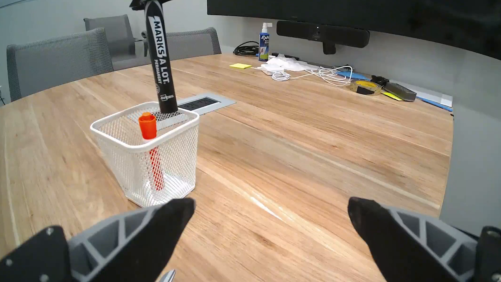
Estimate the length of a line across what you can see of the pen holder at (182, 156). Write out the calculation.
Physical size ≈ 11.2 cm
Opposite edges: (109, 169), (197, 138)
Size in pixels = sqrt((197 - 109)^2 + (169 - 138)^2) = 93 px
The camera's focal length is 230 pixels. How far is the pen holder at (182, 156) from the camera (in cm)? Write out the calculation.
Depth = focal length * physical size / size in pixels = 230 * 11.2 / 93 = 27.7 cm
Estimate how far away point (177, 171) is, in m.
0.27
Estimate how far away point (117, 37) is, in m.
2.05
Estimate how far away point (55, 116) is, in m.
0.48
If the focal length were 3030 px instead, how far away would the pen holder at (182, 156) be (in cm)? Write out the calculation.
Depth = focal length * physical size / size in pixels = 3030 * 11.2 / 93 = 364.9 cm
